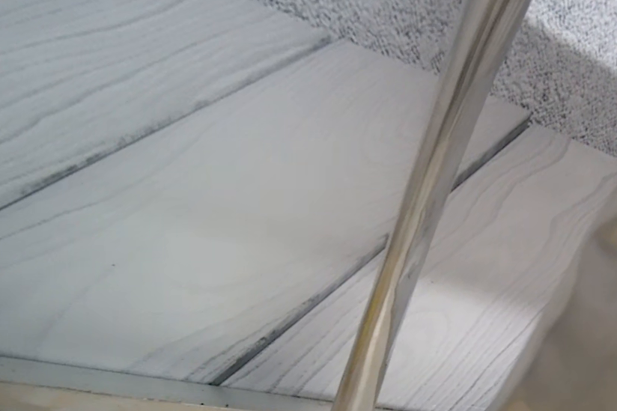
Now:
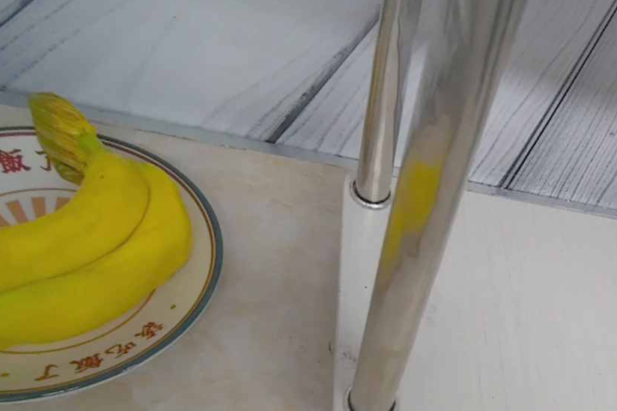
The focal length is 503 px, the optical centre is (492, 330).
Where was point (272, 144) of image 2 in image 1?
[215, 388]
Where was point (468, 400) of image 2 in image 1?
out of view
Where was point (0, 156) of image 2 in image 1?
out of view
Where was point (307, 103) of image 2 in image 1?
[264, 346]
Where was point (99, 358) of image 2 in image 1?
out of view
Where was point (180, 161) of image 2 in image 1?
out of view
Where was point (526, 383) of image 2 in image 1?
out of view
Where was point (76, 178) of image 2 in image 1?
out of view
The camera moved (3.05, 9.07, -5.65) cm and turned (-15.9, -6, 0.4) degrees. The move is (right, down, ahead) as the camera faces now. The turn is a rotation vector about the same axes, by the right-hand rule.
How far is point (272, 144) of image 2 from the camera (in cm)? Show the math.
In image 1: (215, 388)
Lens distortion: small, but non-square pixels can throw off triangulation
Depth by eye: about 45.1 cm
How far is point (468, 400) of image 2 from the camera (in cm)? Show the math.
In image 1: out of view, so can't triangulate
Depth by eye: about 31.2 cm
